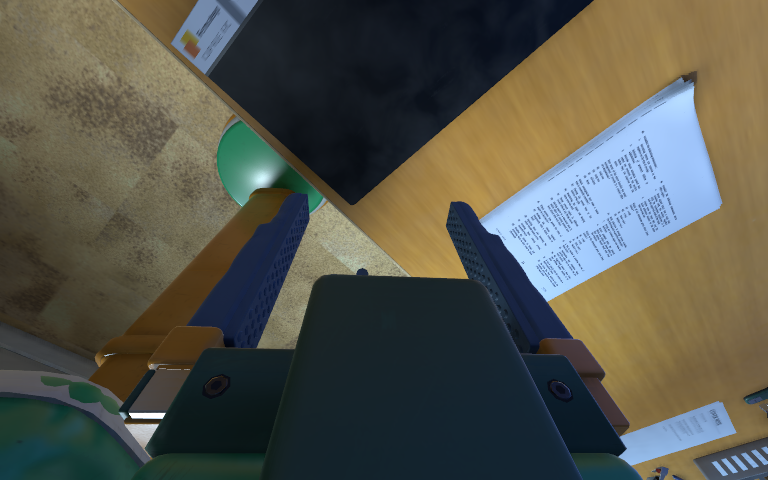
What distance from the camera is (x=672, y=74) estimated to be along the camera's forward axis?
32.2 centimetres

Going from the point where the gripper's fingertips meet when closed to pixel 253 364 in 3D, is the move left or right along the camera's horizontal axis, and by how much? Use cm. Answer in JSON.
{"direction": "left", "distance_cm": 2.4}

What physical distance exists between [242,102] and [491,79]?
271 mm

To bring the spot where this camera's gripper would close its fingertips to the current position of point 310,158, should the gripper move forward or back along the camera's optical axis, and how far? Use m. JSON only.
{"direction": "forward", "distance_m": 0.180}

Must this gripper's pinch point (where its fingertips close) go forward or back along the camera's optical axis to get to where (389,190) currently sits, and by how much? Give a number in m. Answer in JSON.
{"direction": "forward", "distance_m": 0.217}

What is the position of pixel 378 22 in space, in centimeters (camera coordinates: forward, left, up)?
(27.7, 0.5, 21.0)

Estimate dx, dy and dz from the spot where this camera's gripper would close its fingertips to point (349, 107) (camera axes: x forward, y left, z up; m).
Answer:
(0.151, 0.036, 0.130)

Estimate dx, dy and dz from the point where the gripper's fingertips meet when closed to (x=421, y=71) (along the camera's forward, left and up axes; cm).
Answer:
(13.7, -4.2, 16.2)

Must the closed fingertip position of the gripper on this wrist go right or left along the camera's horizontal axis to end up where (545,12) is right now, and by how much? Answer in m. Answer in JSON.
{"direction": "right", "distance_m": 0.163}

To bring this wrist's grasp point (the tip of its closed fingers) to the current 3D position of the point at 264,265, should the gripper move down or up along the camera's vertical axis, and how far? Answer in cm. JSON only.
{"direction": "down", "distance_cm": 2.6}

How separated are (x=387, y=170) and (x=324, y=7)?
172 millimetres

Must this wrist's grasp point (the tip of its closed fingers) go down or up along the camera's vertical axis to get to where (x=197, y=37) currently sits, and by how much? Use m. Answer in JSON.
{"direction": "up", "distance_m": 0.174}

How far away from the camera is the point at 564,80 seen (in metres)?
0.322

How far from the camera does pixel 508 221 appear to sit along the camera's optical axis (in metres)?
0.411

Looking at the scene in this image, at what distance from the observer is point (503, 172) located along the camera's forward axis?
37.6 cm

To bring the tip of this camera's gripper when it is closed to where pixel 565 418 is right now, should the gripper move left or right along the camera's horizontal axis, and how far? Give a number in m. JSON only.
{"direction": "right", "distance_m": 0.036}

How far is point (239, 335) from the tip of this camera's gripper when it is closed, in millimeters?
106

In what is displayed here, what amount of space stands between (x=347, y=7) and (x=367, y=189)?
0.614ft

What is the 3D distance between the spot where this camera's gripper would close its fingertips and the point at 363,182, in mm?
214

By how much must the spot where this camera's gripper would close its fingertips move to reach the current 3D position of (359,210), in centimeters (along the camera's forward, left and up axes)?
(23.1, 3.1, 2.4)
